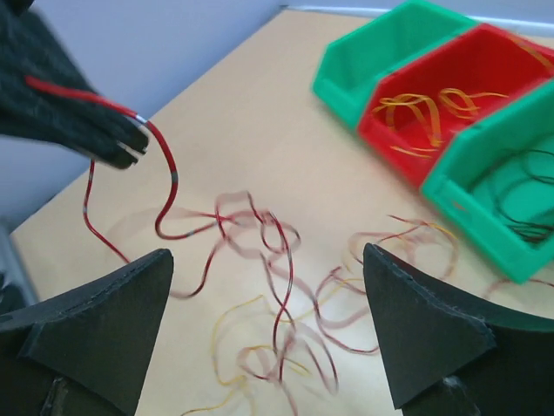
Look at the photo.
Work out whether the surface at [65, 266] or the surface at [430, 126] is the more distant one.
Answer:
the surface at [65, 266]
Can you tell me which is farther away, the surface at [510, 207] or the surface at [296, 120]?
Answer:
the surface at [296, 120]
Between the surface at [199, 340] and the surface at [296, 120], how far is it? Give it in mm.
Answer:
332 mm
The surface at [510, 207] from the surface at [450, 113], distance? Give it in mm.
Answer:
145 mm
